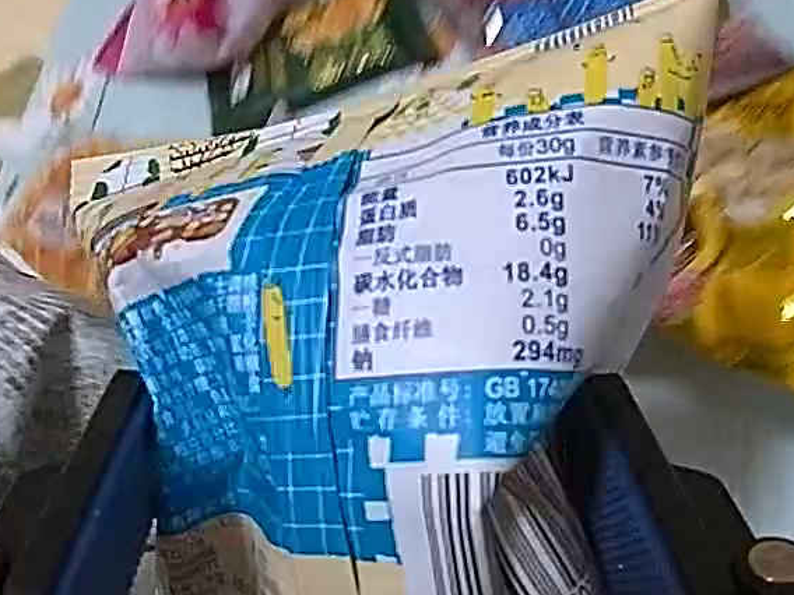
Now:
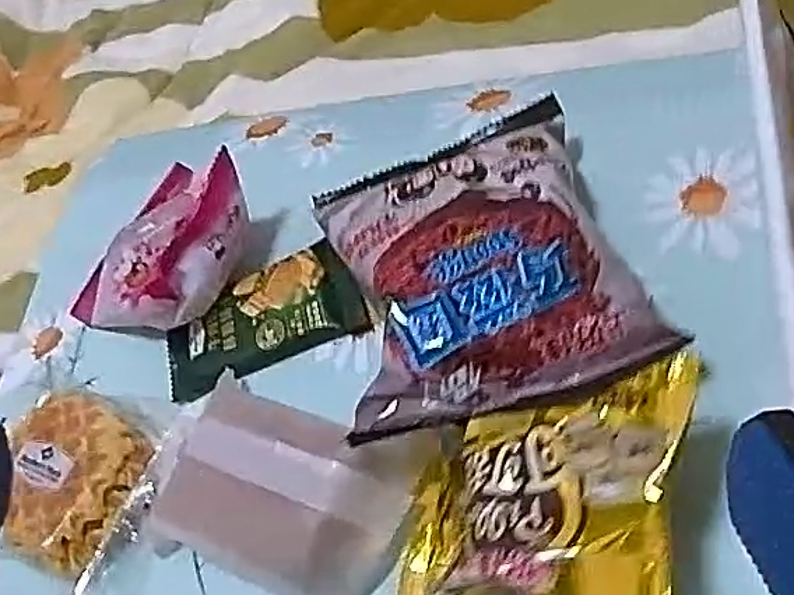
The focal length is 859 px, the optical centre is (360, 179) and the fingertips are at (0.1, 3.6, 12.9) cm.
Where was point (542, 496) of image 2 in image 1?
[680, 208]
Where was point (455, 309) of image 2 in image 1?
[558, 12]
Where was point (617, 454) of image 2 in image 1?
[757, 168]
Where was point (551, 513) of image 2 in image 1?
[690, 229]
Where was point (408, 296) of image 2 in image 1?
out of view
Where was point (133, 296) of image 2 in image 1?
[172, 28]
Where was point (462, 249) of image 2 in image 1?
out of view
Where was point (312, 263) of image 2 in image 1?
out of view
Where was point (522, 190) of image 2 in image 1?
out of view
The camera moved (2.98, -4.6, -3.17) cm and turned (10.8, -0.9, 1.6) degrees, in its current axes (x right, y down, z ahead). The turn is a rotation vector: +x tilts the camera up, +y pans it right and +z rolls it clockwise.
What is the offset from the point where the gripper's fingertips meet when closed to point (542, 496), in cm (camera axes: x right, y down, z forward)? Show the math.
In image 1: (680, 208)
Lens distortion: noticeable, but triangulation still works here
Without the rotation = (680, 208) rotated by (-10.8, 0.9, -1.6) degrees = (706, 364)
Disparity in x = 706 − 542 = 164 px
Pixels from centre = 706 − 360 = 346 px
Depth = (focal length × move right − pixels from centre × move ahead) / disparity = (859 × 2.98 − 346 × (-3.17)) / 164 = (2559.82 − (-1096.82)) / 164 = 3656.64 / 164 = 22.3 cm
Right of the camera ≈ 5.1 cm
Down from the camera ≈ 8.8 cm
From the fingertips = (right, down, depth) − fingertips = (5.1, 8.8, 22.3) − (0.1, 3.6, 12.9) = (5.0, 5.2, 9.4) cm
Between the fingers? no
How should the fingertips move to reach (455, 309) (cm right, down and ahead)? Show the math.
In image 1: (558, 12)
Lens distortion: small
Without the rotation = (558, 12) rotated by (-10.8, 0.9, -1.6) degrees = (566, 170)
Disparity in y = 170 − 309 = -139 px
Pixels from centre = 170 − 179 = -9 px
Depth = (focal length × move down − pixels from centre × move ahead) / disparity = (859 × (-4.6) − (-9) × (-3.17)) / (-139) = (-3951.4 − 28.53) / (-139) = -3979.93 / (-139) = 28.6 cm
Right of the camera = (x − centre x) × depth / focal length = (455 − 360) × 28.6 / 859 = 3.2 cm
Down from the camera = (y − centre y) × depth / focal length = (309 − 179) × 28.6 / 859 = 4.3 cm
From the fingertips = (right, down, depth) − fingertips = (3.2, 4.3, 28.6) − (0.1, 3.6, 12.9) = (3.1, 0.7, 15.7) cm
Between the fingers? no
